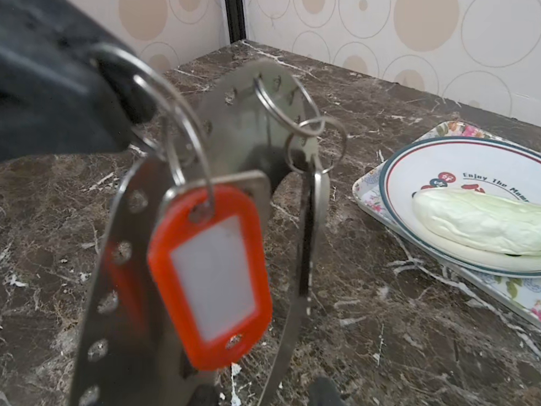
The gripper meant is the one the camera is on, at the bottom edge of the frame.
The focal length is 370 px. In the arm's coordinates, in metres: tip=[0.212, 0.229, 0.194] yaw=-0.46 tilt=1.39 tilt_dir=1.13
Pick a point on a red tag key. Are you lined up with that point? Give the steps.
Red tag key: at (214, 277)
Going straight down, the gripper lands at: (264, 403)
Gap right in the image: about -0.006 m
Gap up in the image: about -0.002 m
Image right, in the arm's axes = (cos(yaw), sin(yaw)) = (cos(-0.46), sin(-0.46)) = (0.896, -0.444)
Image up, in the arm's axes = (-sin(yaw), cos(yaw)) = (0.444, 0.896)
Move = gap right * image right + gap up * image up = -0.006 * (0.896, -0.444) + (-0.002) * (0.444, 0.896) = (-0.006, 0.001) m
Target = tip + move = (0.212, 0.229) + (-0.006, 0.001) = (0.206, 0.230) m
Length of the move = sqrt((-0.006)^2 + 0.001^2) = 0.006 m
Lined up (within 0.02 m)? 0.006 < 0.02, so yes
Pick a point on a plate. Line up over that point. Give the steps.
Plate: at (478, 162)
Going straight down, the gripper lands at: (264, 403)
Gap right in the image: about 0.237 m
Gap up in the image: about 0.319 m
Image right, in the arm's axes = (cos(yaw), sin(yaw)) = (cos(-0.46), sin(-0.46)) = (0.896, -0.444)
Image up, in the arm's axes = (-sin(yaw), cos(yaw)) = (0.444, 0.896)
Move = gap right * image right + gap up * image up = 0.237 * (0.896, -0.444) + 0.319 * (0.444, 0.896) = (0.354, 0.181) m
Target = tip + move = (0.212, 0.229) + (0.354, 0.181) = (0.566, 0.410) m
Length of the move = sqrt(0.354^2 + 0.181^2) = 0.398 m
Lined up before moving (within 0.02 m)? 0.398 >= 0.02, so no
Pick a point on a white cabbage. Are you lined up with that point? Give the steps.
White cabbage: at (496, 220)
Going straight down, the gripper lands at: (264, 403)
Gap right in the image: about 0.189 m
Gap up in the image: about 0.195 m
Image right, in the arm's axes = (cos(yaw), sin(yaw)) = (cos(-0.46), sin(-0.46)) = (0.896, -0.444)
Image up, in the arm's axes = (-sin(yaw), cos(yaw)) = (0.444, 0.896)
Move = gap right * image right + gap up * image up = 0.189 * (0.896, -0.444) + 0.195 * (0.444, 0.896) = (0.256, 0.091) m
Target = tip + move = (0.212, 0.229) + (0.256, 0.091) = (0.468, 0.320) m
Length of the move = sqrt(0.256^2 + 0.091^2) = 0.272 m
Lined up (within 0.02 m)? 0.272 >= 0.02, so no
